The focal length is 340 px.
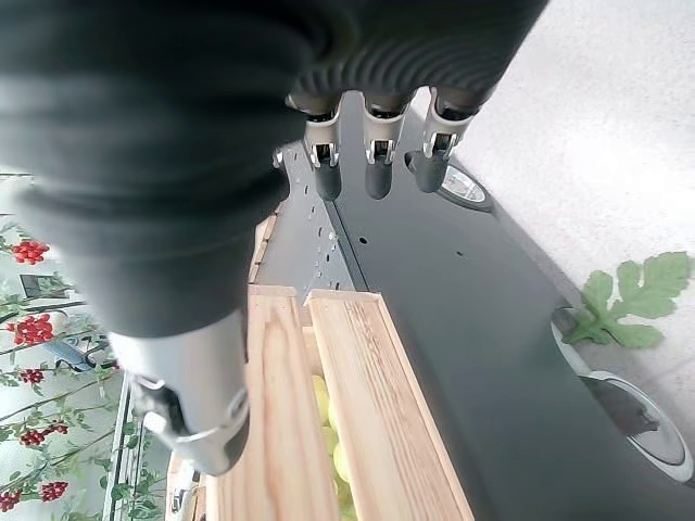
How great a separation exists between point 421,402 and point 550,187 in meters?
0.519

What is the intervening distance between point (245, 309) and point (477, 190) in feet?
2.119

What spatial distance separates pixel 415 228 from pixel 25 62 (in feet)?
1.365

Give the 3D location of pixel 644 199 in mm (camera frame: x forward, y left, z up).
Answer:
(442, -405, 101)

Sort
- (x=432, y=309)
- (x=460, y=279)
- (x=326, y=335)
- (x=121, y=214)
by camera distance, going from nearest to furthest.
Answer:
(x=121, y=214) → (x=326, y=335) → (x=432, y=309) → (x=460, y=279)

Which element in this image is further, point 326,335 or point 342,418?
point 326,335

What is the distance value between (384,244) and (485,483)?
8.98 inches

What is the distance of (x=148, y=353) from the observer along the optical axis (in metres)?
0.063

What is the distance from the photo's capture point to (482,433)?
0.783 feet

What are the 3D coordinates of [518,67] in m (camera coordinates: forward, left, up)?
(0.619, -0.338, 0.378)

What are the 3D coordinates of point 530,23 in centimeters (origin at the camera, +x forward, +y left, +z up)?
(7.1, -4.1, 5.3)

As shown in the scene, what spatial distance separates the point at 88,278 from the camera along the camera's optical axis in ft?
0.175

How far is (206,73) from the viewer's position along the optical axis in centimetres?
4.4

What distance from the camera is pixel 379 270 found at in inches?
12.91

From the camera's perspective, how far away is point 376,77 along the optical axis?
7.6cm

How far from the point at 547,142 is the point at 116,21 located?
26.65 inches

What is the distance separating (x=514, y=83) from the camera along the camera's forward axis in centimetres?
62.7

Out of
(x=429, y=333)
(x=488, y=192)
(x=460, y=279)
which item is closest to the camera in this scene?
(x=429, y=333)

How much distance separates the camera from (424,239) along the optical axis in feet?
1.359

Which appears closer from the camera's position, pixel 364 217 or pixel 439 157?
pixel 439 157

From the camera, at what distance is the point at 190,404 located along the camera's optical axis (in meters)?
0.071

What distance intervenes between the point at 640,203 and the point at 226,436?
1.900 feet

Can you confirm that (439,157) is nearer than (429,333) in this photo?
Yes
